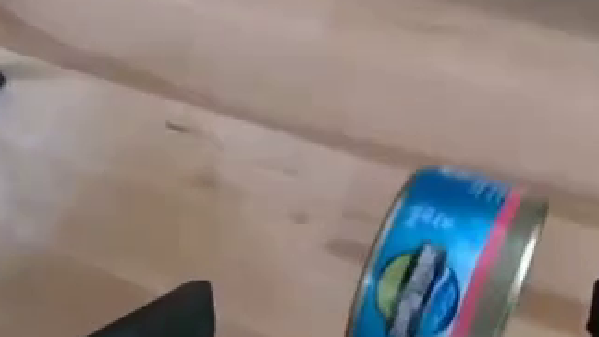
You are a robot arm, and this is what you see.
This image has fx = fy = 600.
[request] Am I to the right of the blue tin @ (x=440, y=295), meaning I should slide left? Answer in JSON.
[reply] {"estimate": false}
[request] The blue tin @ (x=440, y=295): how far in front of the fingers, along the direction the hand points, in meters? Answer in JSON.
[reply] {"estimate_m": 0.049}
